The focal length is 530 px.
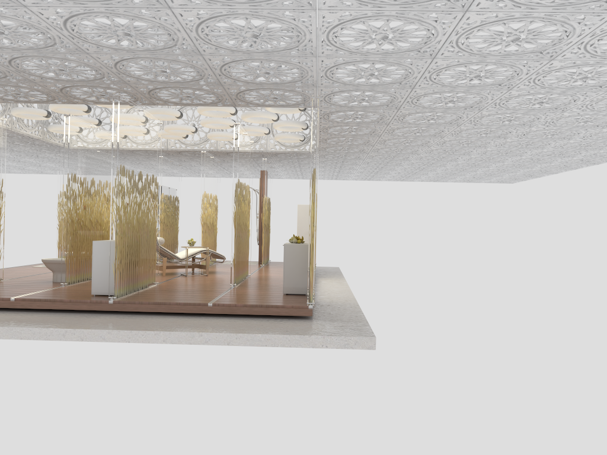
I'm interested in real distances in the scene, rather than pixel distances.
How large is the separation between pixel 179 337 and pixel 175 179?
29.1 ft

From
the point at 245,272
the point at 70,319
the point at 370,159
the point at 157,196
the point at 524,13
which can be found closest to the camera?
the point at 524,13

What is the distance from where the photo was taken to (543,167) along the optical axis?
14.7m

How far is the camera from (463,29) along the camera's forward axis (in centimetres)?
477

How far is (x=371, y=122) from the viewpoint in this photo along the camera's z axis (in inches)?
356

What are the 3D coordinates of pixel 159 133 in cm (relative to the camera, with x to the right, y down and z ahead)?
(-226, -148, 828)

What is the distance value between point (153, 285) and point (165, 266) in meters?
1.70

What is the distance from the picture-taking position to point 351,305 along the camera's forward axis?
769 cm

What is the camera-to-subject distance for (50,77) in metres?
6.66

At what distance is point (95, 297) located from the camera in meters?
6.81

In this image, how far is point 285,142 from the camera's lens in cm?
1290

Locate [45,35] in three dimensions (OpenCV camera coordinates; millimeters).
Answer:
(-2528, -1878, 5148)

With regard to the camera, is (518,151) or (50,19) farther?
(518,151)

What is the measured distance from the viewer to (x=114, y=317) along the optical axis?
6.31 m

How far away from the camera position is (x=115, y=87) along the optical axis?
7.08 m

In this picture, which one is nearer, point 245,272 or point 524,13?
point 524,13

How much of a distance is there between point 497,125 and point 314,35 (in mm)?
5213

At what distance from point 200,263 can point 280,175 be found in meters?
7.74

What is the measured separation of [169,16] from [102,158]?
514 cm

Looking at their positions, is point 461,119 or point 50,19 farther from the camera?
point 461,119

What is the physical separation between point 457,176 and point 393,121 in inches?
384

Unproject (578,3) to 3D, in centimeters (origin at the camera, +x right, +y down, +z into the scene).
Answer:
(217, -177, 415)

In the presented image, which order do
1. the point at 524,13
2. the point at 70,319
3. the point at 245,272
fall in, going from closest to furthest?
the point at 524,13 → the point at 70,319 → the point at 245,272
